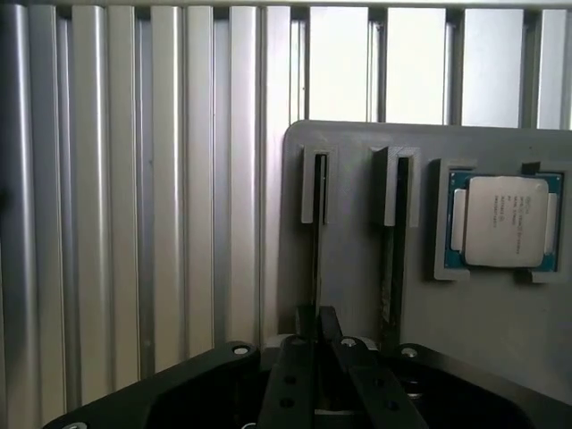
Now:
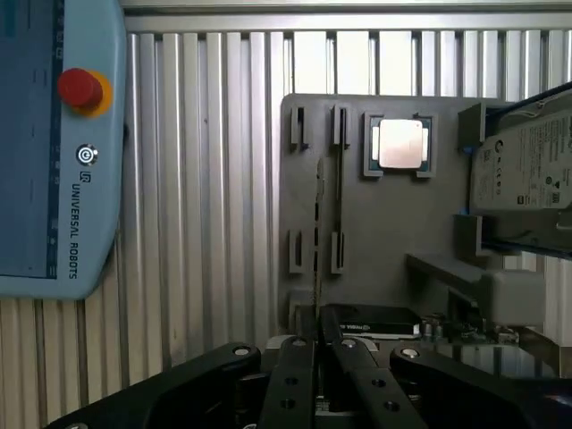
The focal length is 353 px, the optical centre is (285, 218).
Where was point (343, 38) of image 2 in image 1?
[399, 19]
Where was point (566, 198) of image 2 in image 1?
out of view
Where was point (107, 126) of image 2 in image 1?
out of view
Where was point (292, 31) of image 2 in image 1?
[307, 6]
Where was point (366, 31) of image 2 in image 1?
[443, 9]
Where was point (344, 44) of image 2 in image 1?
[401, 29]
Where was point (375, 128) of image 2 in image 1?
[460, 191]
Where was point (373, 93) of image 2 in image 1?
[448, 120]
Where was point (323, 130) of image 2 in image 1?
[359, 185]
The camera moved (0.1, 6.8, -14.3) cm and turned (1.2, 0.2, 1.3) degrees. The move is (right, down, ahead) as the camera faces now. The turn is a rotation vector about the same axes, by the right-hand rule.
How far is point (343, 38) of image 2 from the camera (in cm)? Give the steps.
Same point in image 1: (399, 19)
Lens distortion: small
Corrected for the turn = (399, 19) rotated by (-1.2, -0.2, -1.3) degrees = (392, 26)
Shift in x = 392 - 343 = 49 px
Pixels from centre = 392 - 285 = 107 px
Depth = (focal length × move right - pixels from centre × move ahead) / shift = (353 × 0.1 - 107 × (-14.3)) / 49 = (35.3 - (-1530.1)) / 49 = 1565.4 / 49 = 31.9 cm
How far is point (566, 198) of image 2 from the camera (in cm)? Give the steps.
Same point in image 1: out of view, so can't triangulate
Depth by eye ≈ 21.1 cm
